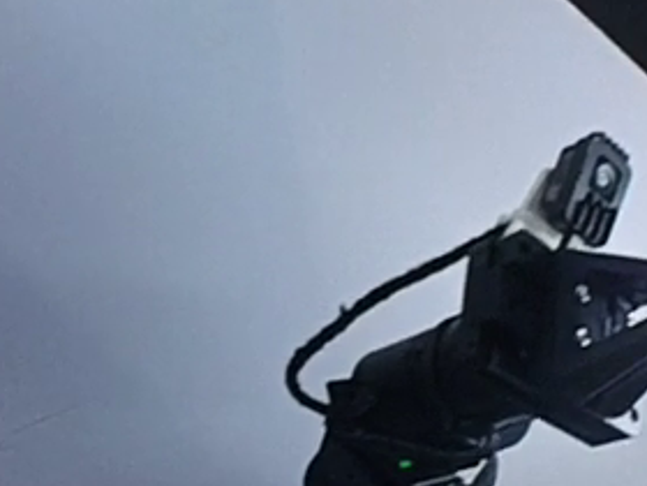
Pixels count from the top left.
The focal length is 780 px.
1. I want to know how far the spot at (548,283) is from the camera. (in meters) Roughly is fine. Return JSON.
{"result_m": 0.33}
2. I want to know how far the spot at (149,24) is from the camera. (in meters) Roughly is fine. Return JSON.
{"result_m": 0.82}
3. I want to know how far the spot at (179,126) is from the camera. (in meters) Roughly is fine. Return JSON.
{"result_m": 0.81}
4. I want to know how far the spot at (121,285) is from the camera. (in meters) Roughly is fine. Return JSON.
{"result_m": 0.79}
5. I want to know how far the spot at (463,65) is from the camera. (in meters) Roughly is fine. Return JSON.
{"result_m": 0.84}
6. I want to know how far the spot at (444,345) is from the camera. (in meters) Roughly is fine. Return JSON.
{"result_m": 0.36}
